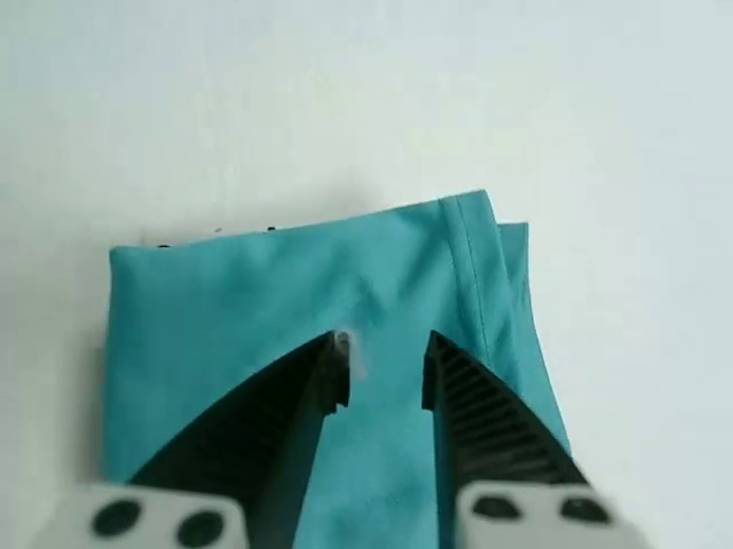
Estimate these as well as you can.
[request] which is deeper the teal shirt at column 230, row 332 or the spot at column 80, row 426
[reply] The spot at column 80, row 426 is the more distant one.
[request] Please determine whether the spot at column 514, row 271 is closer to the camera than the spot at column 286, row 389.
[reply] no
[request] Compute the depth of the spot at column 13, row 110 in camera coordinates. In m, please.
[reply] Maybe 0.261 m.
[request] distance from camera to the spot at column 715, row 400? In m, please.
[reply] It's about 0.296 m away.
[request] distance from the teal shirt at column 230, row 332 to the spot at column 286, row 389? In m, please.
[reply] Just about 0.092 m.
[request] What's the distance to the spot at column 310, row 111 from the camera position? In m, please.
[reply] Estimated at 0.287 m.
